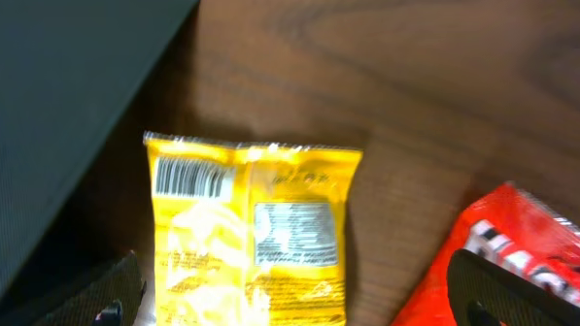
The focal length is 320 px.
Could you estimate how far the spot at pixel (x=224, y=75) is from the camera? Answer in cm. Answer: Around 18.4 centimeters.
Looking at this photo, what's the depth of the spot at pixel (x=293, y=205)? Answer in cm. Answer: Depth: 15.3 centimeters.
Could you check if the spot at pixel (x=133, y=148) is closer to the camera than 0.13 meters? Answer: no
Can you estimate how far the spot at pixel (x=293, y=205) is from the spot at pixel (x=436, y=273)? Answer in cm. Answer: The distance is about 7.8 centimeters.
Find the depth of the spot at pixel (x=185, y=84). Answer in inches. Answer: The depth is 7.4 inches.
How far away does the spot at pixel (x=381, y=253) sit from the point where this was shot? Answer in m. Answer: I'd estimate 0.174 meters.
